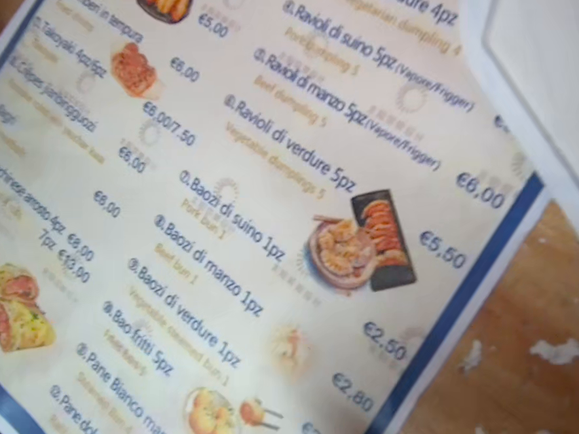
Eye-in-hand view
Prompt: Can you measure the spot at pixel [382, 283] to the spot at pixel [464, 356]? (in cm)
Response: About 2.9 centimeters

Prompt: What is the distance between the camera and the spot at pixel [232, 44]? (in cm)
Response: About 16.0 centimeters

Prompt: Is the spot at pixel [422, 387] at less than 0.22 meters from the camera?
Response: Yes

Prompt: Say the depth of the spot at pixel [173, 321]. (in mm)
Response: About 155 millimeters

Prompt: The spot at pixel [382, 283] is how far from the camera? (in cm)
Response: About 12.2 centimeters

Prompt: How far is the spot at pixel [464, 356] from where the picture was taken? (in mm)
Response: About 109 millimeters

